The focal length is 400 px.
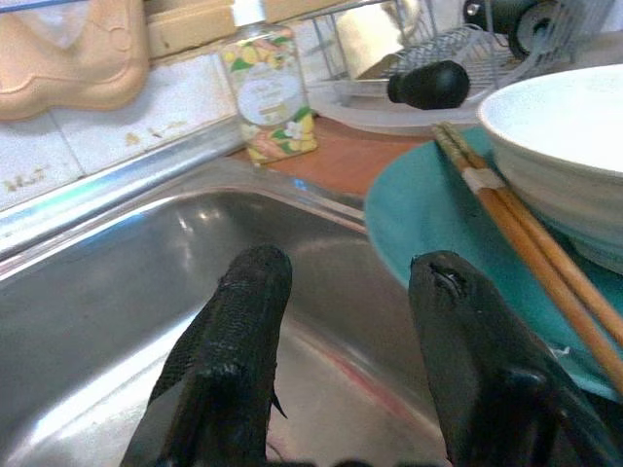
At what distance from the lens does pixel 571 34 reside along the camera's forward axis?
0.454 metres

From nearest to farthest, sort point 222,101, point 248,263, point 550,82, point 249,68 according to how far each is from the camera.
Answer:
point 248,263, point 550,82, point 249,68, point 222,101

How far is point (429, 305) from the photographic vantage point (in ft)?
0.287

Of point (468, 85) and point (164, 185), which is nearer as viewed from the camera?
point (468, 85)

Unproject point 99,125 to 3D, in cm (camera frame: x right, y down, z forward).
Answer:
(-22.8, -11.5, 41.8)

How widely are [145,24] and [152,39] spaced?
18 millimetres

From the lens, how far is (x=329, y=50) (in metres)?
0.516

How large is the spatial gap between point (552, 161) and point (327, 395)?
0.291 metres

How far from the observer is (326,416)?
1.118 feet

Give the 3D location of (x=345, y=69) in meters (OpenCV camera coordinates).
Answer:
(0.041, -0.214, 0.512)

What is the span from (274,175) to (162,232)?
12.3 cm

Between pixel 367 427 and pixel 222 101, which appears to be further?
pixel 222 101

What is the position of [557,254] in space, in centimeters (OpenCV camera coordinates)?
(8.3, 0.7, 13.3)

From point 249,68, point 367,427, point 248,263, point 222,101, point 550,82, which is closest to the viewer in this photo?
point 248,263

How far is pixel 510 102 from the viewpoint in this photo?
211 mm

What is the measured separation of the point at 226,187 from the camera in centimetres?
38.1

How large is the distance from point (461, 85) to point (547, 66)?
17.3 cm

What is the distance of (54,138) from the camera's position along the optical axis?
39.6 cm

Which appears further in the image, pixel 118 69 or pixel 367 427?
pixel 118 69

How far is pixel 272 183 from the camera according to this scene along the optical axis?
363 millimetres

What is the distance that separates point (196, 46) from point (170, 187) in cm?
18.4

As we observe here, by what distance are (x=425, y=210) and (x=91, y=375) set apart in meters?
0.355

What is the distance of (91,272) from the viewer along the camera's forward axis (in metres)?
0.359
